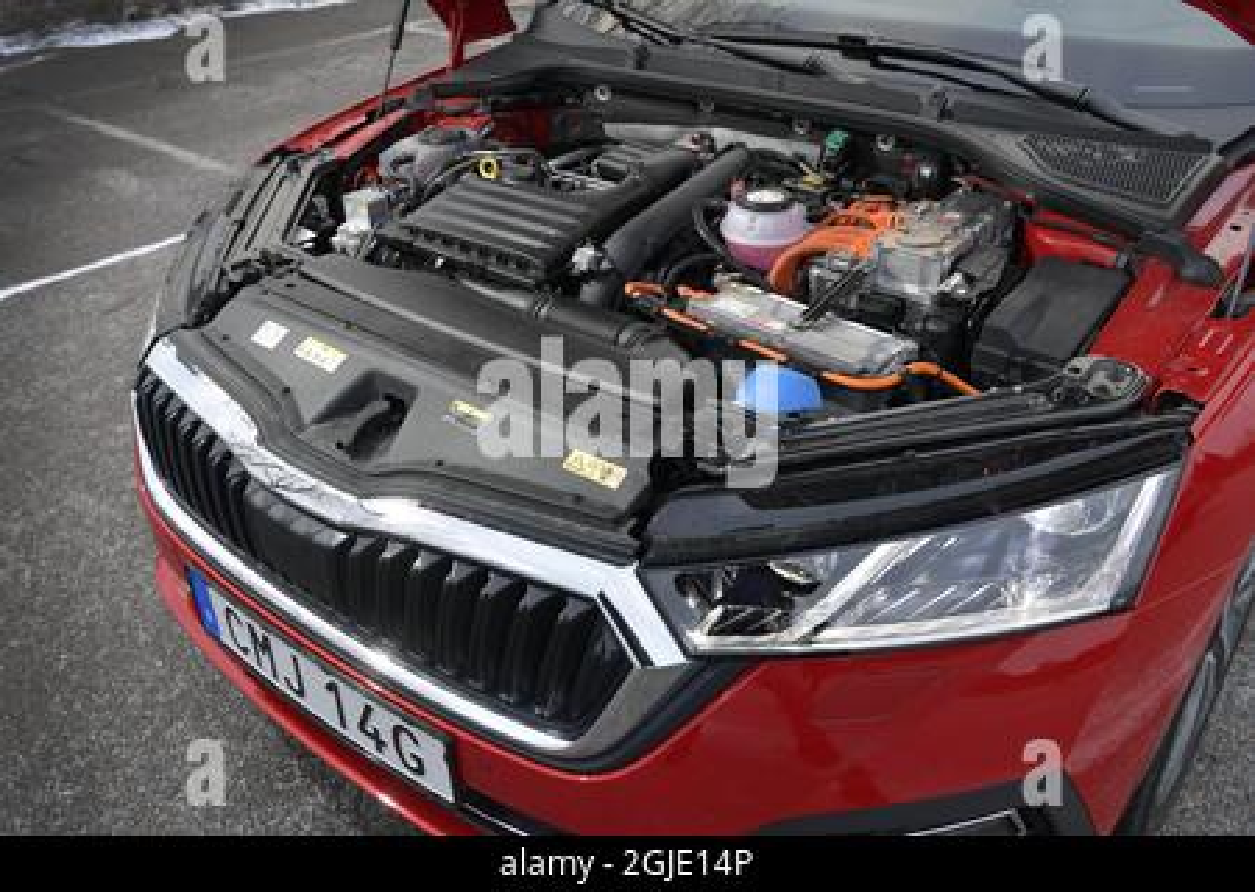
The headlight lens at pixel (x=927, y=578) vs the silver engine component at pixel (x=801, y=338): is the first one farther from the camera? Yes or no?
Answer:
No.
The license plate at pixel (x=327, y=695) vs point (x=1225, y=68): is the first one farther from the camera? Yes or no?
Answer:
No.
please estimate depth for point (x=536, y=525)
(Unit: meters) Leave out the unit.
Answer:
1.65
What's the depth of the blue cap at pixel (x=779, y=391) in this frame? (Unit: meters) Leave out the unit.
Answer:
1.79
